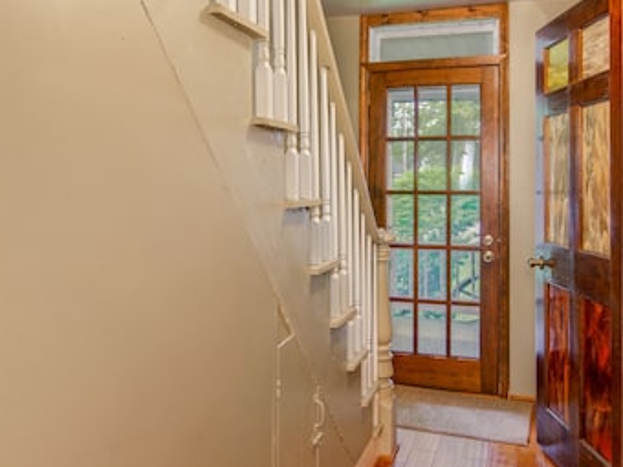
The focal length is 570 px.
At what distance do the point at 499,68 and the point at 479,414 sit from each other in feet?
6.85

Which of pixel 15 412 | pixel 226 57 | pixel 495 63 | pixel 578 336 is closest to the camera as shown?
pixel 15 412

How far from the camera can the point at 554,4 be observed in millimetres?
3280

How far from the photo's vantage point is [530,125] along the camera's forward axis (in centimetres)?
337

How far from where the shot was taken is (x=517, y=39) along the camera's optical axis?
11.0 feet

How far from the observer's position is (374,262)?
246 centimetres

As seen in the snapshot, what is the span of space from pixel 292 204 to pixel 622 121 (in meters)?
1.25

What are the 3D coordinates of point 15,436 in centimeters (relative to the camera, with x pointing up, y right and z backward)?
(-27, -39, -79)

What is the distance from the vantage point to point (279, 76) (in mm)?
1448

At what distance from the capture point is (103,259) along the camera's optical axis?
926 mm

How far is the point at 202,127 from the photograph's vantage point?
117cm

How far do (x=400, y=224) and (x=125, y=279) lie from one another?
2.90m

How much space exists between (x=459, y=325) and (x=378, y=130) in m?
1.37

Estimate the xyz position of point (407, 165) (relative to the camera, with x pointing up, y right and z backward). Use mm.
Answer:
(451, 643, -3681)

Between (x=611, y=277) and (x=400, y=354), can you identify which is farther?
(x=400, y=354)

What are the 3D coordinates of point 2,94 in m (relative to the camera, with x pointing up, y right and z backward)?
(0.18, -0.39, -0.74)

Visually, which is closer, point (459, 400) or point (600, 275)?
point (600, 275)

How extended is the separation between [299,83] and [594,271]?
55.1 inches

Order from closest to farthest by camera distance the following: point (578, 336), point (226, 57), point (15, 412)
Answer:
point (15, 412), point (226, 57), point (578, 336)

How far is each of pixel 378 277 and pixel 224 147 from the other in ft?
4.60

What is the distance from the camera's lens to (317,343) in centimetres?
180

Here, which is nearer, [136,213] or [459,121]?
[136,213]

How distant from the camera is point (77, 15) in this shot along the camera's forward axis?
2.79ft
